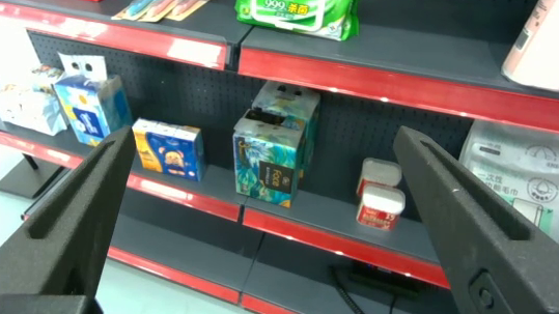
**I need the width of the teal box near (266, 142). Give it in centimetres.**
13.2 cm

